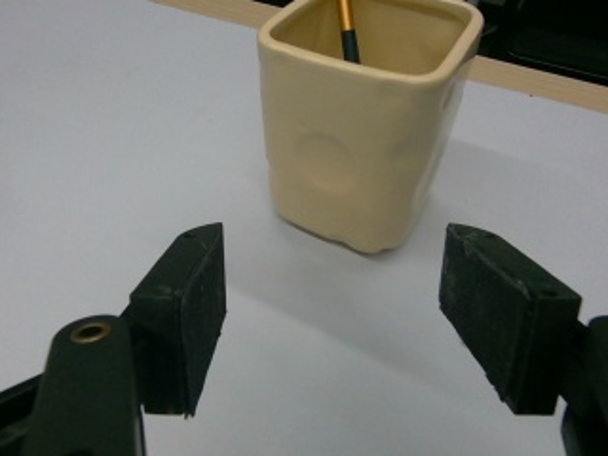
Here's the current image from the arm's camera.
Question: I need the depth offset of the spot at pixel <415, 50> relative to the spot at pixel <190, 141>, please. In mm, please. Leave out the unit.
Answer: -85

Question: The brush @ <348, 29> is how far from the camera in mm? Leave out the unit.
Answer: 205

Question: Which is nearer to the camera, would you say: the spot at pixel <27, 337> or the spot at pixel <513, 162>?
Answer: spot at pixel <27, 337>

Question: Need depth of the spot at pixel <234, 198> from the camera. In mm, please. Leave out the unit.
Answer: 262

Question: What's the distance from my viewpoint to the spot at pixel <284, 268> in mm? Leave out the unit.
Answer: 228

